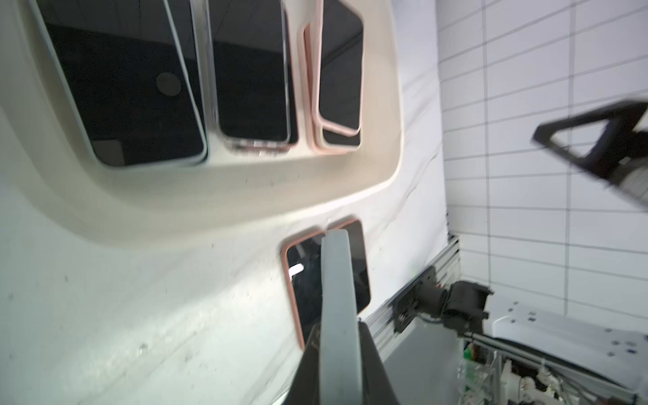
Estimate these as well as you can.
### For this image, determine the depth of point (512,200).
60.9 cm

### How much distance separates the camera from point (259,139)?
23.1 cm

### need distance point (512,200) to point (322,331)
72.3 cm

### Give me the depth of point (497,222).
64.3 cm

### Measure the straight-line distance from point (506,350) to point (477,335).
4.6 cm

